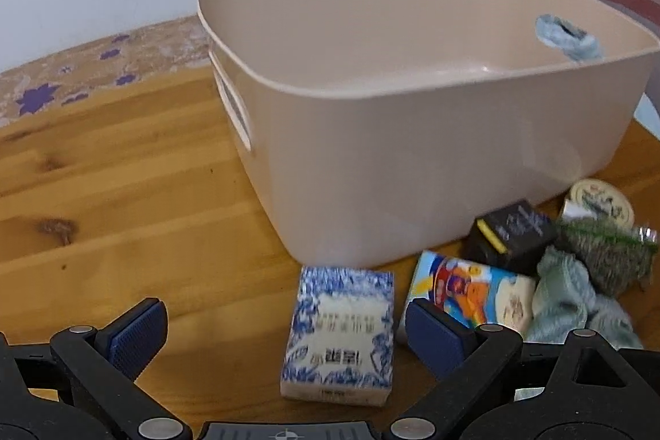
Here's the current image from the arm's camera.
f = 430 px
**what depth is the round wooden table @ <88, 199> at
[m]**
0.297 metres from the camera.

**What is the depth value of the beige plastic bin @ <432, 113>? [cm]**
Somewhere near 15.2 centimetres.

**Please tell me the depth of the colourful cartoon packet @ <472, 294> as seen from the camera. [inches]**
7.5 inches, roughly.

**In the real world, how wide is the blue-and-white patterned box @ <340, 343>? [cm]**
About 4.7 centimetres across.

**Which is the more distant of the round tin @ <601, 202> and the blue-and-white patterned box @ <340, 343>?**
The round tin is deeper.

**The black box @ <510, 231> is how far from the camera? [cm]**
The camera is 20.7 centimetres from the black box @ <510, 231>.

